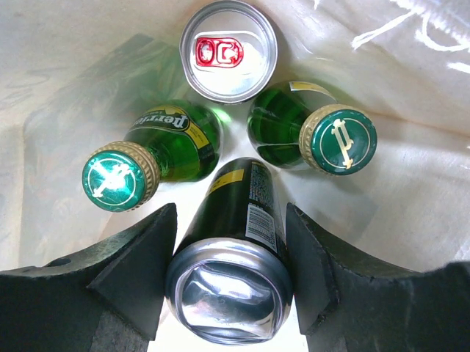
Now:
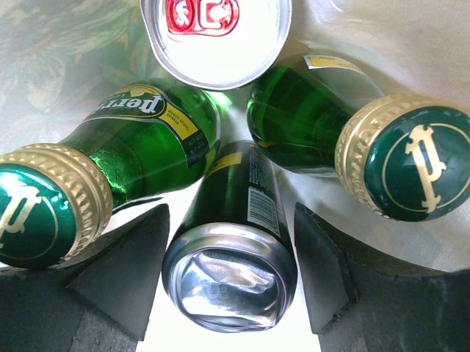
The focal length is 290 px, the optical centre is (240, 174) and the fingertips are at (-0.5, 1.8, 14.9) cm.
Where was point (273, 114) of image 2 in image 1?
[267, 123]
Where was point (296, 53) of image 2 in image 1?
[286, 79]
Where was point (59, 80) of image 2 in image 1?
[112, 97]
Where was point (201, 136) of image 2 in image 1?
[210, 147]
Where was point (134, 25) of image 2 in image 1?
[167, 58]
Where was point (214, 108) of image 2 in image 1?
[219, 123]
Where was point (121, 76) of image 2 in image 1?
[150, 95]
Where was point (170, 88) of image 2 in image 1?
[187, 108]
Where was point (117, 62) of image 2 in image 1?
[150, 84]
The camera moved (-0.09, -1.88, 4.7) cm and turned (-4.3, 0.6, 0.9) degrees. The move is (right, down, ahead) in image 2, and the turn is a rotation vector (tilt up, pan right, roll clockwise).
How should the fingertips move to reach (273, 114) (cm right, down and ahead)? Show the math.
In image 1: (267, 123)
Lens distortion: small
With the camera's turn undone = (267, 123) rotated by (4.3, -0.6, -0.9) degrees = (263, 100)
Disparity in y = 100 - 114 = -14 px
Pixels from centre = 100 - 174 = -74 px
Depth = (focal length · move down - pixels from centre · move ahead) / disparity = (290 · (-1.88) - (-74) · 4.7) / (-14) = (-545.2 - (-347.8)) / (-14) = -197.4 / (-14) = 14.1 cm
Right of the camera = (x - centre x) · depth / focal length = (273 - 240) · 14.1 / 290 = 1.6 cm
Down from the camera = (y - centre y) · depth / focal length = (114 - 174) · 14.1 / 290 = -2.9 cm
From the fingertips = (right, down, depth) - fingertips = (1.6, -2.9, 14.1) - (-0.5, 1.8, 14.9) = (2.1, -4.7, -0.8) cm
Is that point where the fingertips would close? no
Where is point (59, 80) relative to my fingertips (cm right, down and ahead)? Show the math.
In image 1: (112, 97)
Lens distortion: small
With the camera's turn undone = (112, 97) rotated by (4.3, -0.6, -0.9) degrees = (104, 75)
Disparity in x = 104 - 59 = 45 px
Pixels from centre = 104 - 240 = -136 px
Depth = (focal length · move right - pixels from centre · move ahead) / disparity = (290 · (-0.09) - (-136) · 4.7) / 45 = (-26.1 - (-639.2)) / 45 = 613.1 / 45 = 13.6 cm
Right of the camera = (x - centre x) · depth / focal length = (59 - 240) · 13.6 / 290 = -8.5 cm
Down from the camera = (y - centre y) · depth / focal length = (80 - 174) · 13.6 / 290 = -4.4 cm
From the fingertips = (right, down, depth) - fingertips = (-8.5, -4.4, 13.6) - (-0.5, 1.8, 14.9) = (-8.0, -6.2, -1.3) cm
Is that point where the fingertips would close? no
